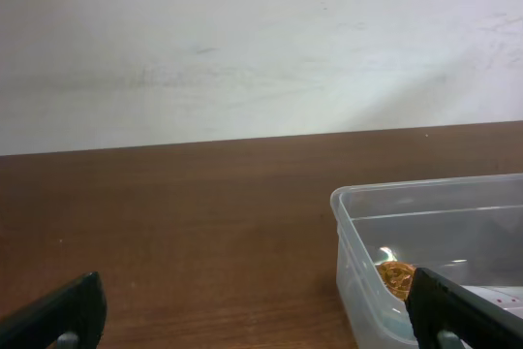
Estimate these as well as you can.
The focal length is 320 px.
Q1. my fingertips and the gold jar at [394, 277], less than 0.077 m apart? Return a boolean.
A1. False

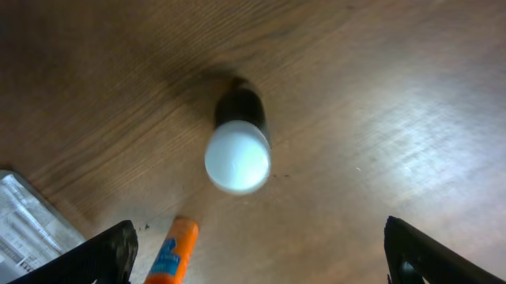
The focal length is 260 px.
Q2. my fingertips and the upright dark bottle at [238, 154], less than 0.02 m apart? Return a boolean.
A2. False

